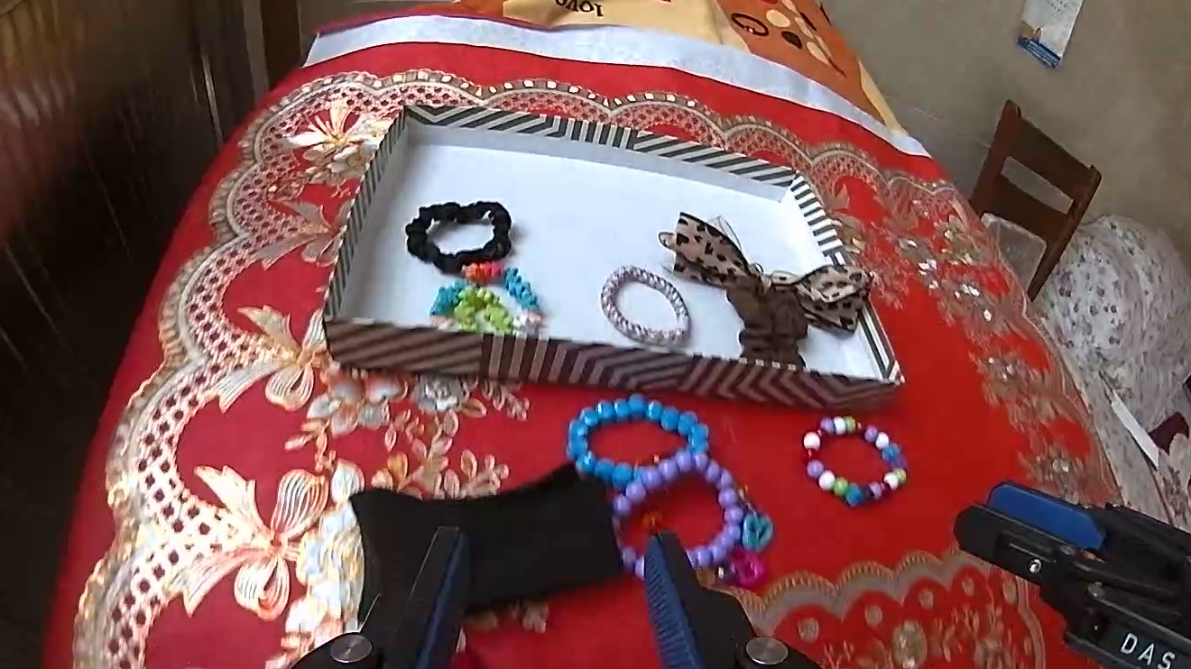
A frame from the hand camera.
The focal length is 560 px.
> Imagine a barrier running down the right edge of the frame. Which would be nearer to it sideways, the black scrunchie at x=427, y=245 or the leopard-bow scrunchie at x=779, y=295?
the leopard-bow scrunchie
> If the camera pans left, does the leopard-bow scrunchie at x=779, y=295 leave the frame later or earlier than whatever is at the centre right now?
earlier
